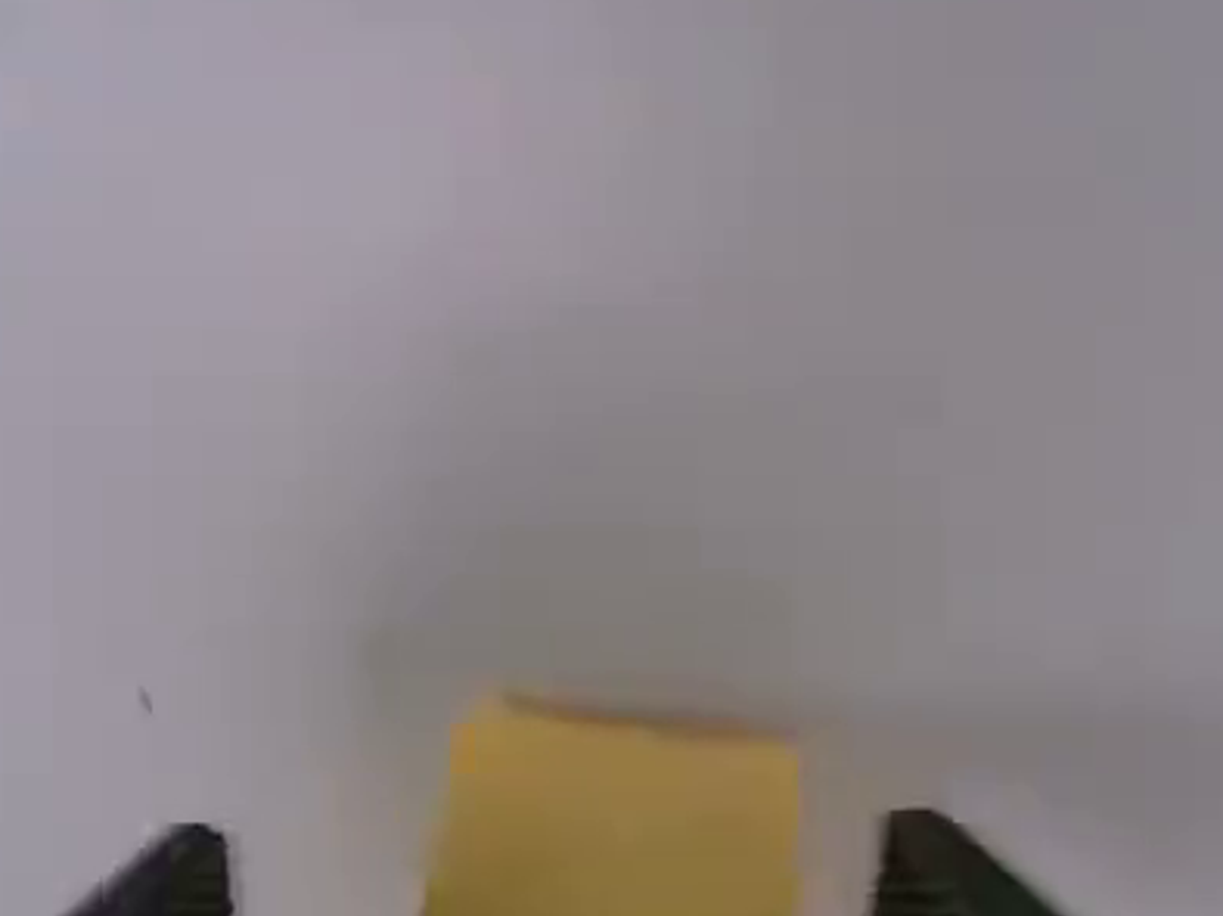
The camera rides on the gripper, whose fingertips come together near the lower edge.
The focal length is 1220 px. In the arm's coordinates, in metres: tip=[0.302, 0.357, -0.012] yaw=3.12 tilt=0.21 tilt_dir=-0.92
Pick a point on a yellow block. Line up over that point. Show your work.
Yellow block: at (613, 895)
Going straight down, the gripper lands at: (566, 863)
Gap right in the picture: about 0.004 m
Gap up in the picture: about -0.002 m
Picture right, in the arm's axes = (cos(yaw), sin(yaw)) = (cos(3.12), sin(3.12)) = (-1.000, 0.022)
Picture up, in the arm's axes = (-sin(yaw), cos(yaw)) = (-0.022, -1.000)
Move = gap right * picture right + gap up * picture up = 0.004 * (-1.000, 0.022) + (-0.002) * (-0.022, -1.000) = (-0.004, 0.002) m
Goal = tip + move = (0.302, 0.357) + (-0.004, 0.002) = (0.298, 0.359) m
Distance to move = sqrt((-0.004)^2 + 0.002^2) = 0.004 m
Lined up before the move (within 0.02 m)? 0.004 < 0.02, so yes
